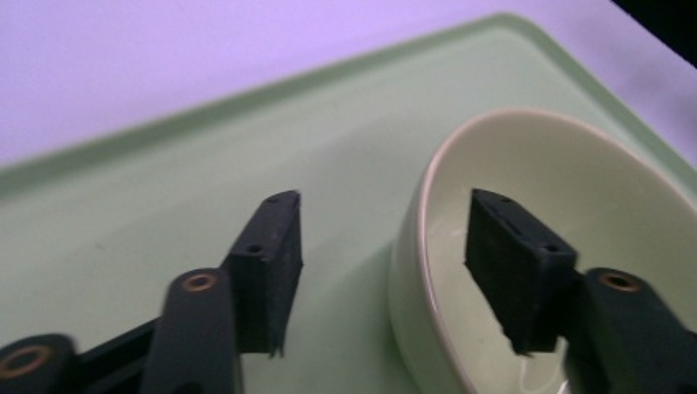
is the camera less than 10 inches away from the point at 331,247 Yes
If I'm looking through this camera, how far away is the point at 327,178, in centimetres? 16.6 centimetres
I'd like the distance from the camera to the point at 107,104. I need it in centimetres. 15.2 centimetres
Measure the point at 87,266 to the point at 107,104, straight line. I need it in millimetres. 73 millimetres
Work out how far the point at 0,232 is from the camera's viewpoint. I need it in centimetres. 11.6 centimetres
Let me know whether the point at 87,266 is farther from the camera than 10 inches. No
